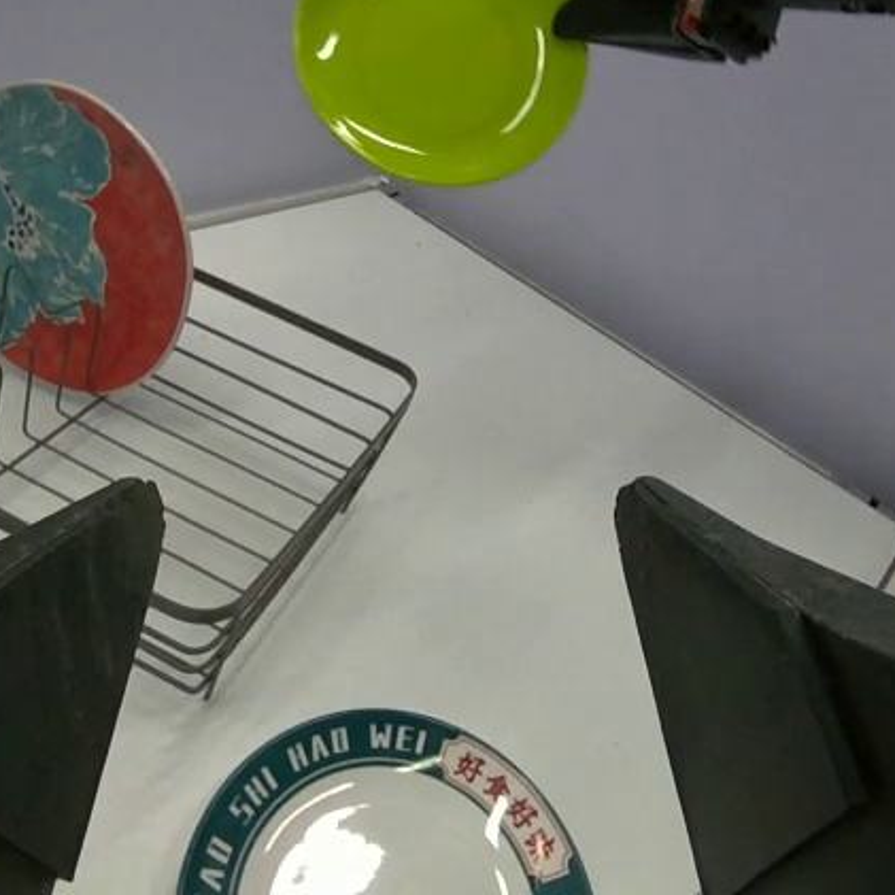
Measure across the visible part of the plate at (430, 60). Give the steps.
Physical span ≈ 15.0 cm
Opposite edges: (294, 45), (585, 45)
Span in the image = 585 - 294 = 291 px
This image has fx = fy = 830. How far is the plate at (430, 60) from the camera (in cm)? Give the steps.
Distance = focal length · physical span / span in the image = 830 · 15.0 / 291 = 42.8 cm
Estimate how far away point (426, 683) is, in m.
0.51
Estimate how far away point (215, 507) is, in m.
0.57
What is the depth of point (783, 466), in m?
0.79
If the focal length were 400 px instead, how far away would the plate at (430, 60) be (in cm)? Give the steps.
Distance = focal length · physical span / span in the image = 400 · 15.0 / 291 = 20.6 cm
